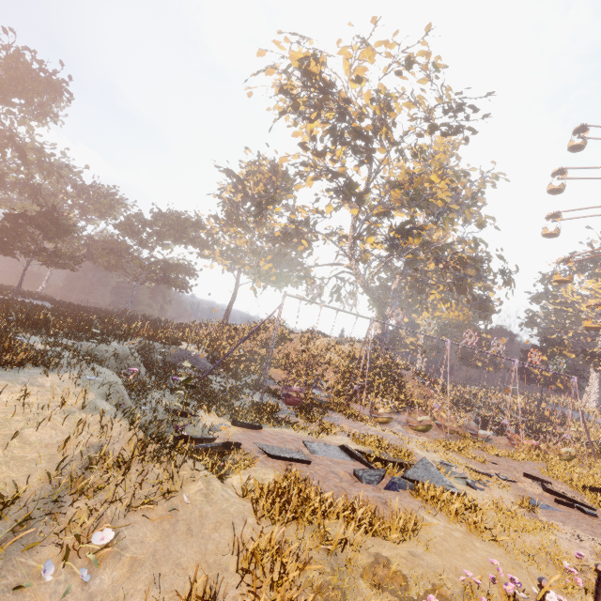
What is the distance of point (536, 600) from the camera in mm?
3951

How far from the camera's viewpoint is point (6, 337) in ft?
31.0

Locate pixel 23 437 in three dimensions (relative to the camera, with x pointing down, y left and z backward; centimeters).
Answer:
(232, 470, -509)

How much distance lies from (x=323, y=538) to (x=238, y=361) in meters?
21.5

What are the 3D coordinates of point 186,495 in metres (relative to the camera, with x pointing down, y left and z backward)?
(3.34, 1.96, -5.15)

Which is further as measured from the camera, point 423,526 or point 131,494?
point 423,526

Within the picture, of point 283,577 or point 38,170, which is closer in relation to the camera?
point 283,577

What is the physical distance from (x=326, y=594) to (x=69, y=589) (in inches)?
125

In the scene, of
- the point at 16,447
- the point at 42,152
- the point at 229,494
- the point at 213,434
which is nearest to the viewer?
the point at 16,447

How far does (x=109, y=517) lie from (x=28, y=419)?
2.87 m

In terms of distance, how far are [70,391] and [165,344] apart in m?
14.2

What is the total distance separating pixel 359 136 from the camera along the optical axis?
2338 cm

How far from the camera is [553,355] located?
45.2 meters

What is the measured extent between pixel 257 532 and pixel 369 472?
543 centimetres

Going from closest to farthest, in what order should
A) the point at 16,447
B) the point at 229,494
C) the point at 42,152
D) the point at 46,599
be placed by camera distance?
the point at 46,599
the point at 16,447
the point at 229,494
the point at 42,152

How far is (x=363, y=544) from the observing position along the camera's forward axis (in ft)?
18.0

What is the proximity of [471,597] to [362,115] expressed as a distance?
90.5 feet

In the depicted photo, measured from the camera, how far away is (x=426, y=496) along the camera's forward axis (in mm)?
7766

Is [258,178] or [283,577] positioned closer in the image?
[283,577]

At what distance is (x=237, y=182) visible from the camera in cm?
5116

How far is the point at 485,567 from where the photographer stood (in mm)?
5684

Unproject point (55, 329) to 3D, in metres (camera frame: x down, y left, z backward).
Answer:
(1.45, 12.41, -15.25)

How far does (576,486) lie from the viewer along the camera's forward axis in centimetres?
1450
